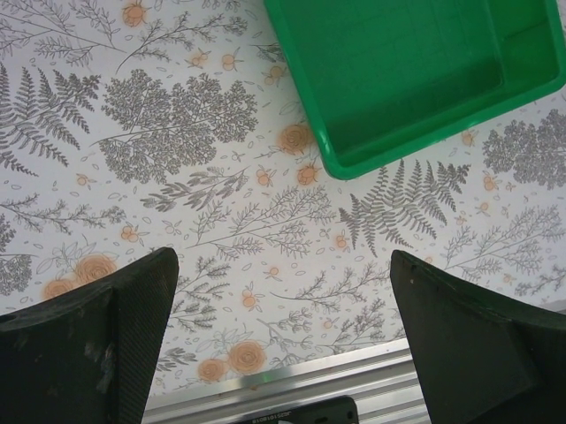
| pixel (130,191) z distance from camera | 34.0cm |
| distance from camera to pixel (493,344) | 8.1cm |
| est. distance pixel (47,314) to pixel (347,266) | 33.5cm |
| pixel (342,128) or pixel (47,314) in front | Pixel (47,314) |
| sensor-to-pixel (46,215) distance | 33.3cm |
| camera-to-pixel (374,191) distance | 37.4cm |
